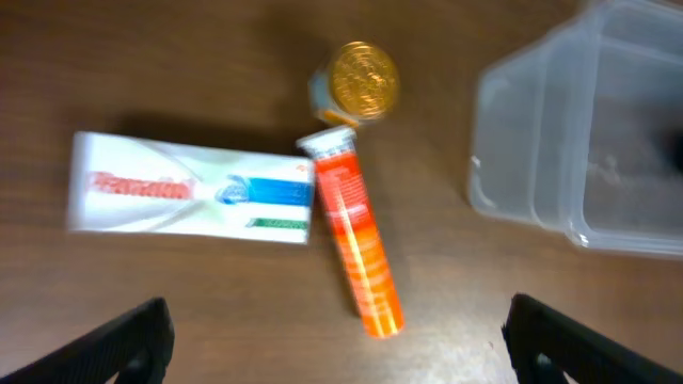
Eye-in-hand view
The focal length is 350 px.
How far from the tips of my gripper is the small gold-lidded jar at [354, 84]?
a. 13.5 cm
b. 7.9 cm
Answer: a. 13.5 cm
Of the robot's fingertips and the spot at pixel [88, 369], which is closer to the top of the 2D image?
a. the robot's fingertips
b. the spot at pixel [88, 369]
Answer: a. the robot's fingertips
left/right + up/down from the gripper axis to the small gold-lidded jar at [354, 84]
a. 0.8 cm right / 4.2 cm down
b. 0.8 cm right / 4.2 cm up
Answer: b. 0.8 cm right / 4.2 cm up
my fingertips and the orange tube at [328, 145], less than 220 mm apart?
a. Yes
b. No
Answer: a. Yes
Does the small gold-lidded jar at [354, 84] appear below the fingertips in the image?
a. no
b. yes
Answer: a. no
